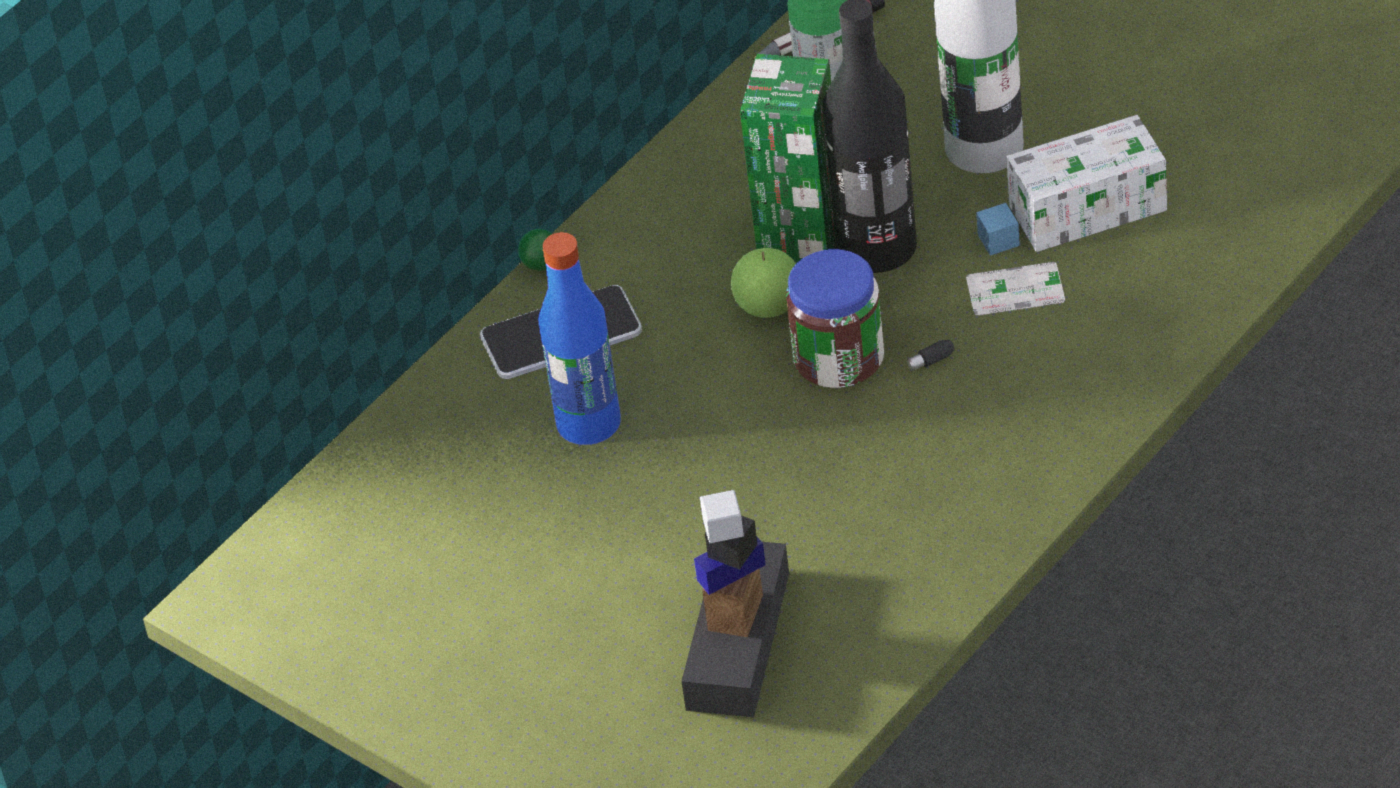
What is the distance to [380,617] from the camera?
4079 mm

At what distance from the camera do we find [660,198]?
14.472ft

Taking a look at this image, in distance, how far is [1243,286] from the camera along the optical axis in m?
4.26

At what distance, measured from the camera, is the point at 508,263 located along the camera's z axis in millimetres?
4909

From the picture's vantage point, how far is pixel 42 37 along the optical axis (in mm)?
4118

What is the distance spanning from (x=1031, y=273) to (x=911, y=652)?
471mm

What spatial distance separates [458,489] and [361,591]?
0.14 metres

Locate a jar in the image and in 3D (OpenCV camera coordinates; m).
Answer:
(834,318), at (0.122, -0.069, 4.149)

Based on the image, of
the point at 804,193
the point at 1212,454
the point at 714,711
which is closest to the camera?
the point at 714,711

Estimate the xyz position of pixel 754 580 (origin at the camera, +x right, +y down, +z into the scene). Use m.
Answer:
(0.047, 0.162, 3.965)

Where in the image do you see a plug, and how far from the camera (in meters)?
(931, 354), 4.216 meters

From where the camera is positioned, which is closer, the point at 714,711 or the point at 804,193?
the point at 714,711

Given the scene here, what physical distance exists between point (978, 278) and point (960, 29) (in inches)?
9.25

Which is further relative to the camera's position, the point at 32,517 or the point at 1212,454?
the point at 1212,454

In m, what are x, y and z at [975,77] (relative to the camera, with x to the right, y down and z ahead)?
(0.259, -0.298, 4.302)

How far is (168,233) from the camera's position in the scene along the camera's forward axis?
14.415 ft

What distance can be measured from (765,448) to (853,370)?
110 millimetres

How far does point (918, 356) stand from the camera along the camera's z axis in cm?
421.7

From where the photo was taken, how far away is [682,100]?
5.06 metres
